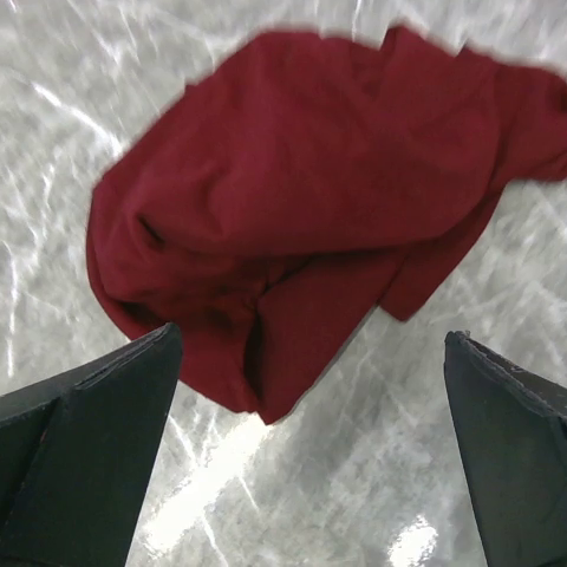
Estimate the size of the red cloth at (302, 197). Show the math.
Actual size ~ 27.6 cm
Edge pixels: (135, 337), (477, 52)
Apparent size = sqrt((477 - 135)**2 + (337 - 52)**2) = 445 px
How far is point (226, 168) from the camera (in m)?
0.26
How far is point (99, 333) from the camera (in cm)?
30.3
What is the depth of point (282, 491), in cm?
27.1
